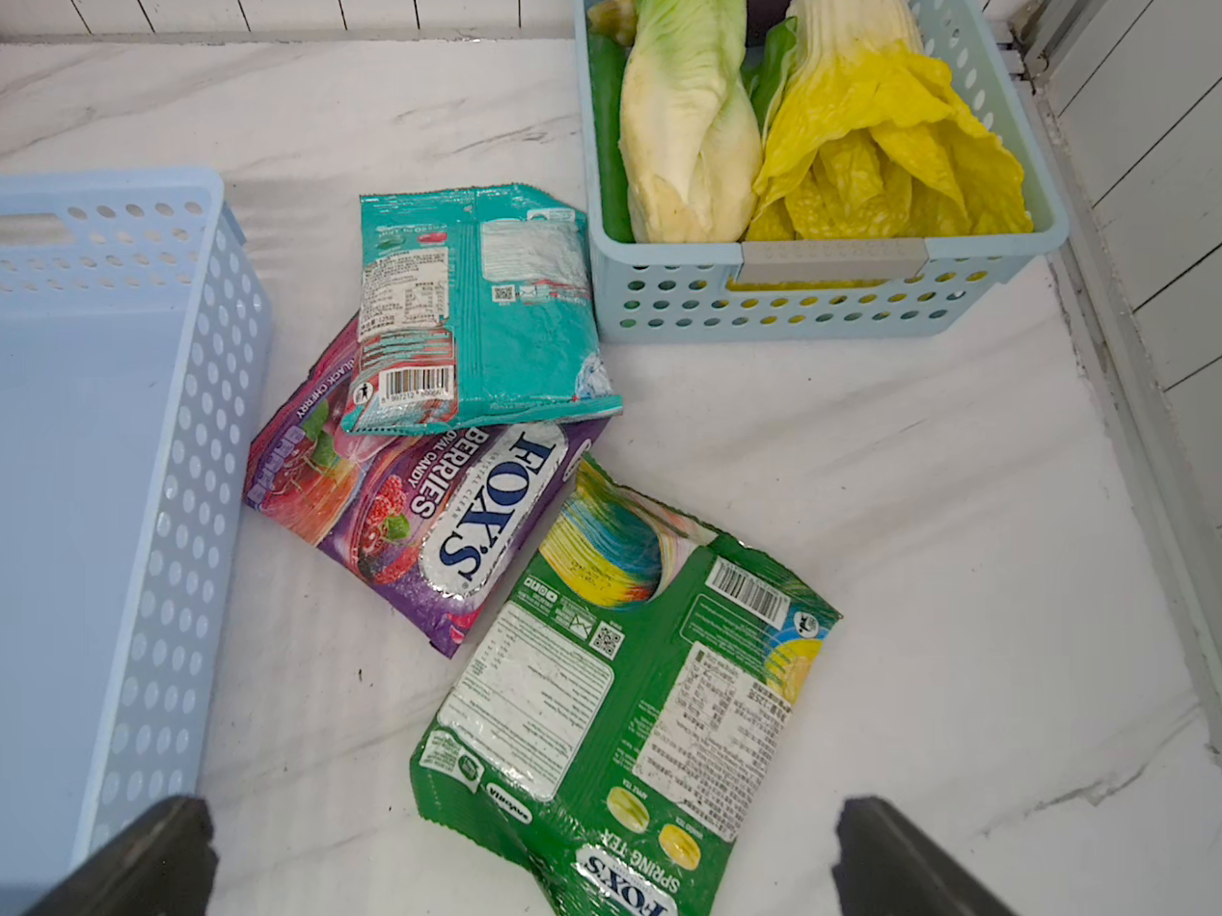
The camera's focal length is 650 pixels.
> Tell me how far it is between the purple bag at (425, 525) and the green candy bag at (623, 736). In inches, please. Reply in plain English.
Straight-line distance, the purple bag at (425, 525) to the green candy bag at (623, 736): 4.9 inches.
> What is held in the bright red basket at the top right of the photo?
The basket at the top right is light blue rather than red, and it holds vegetables.
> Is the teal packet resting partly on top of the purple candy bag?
Yes, the teal packet overlaps part of the purple candy bag.
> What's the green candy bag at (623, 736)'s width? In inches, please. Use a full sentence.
Side to side, the width of the green candy bag at (623, 736) is about 5.0 inches.
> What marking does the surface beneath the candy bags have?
The surface is white with grey, marble-like veins.
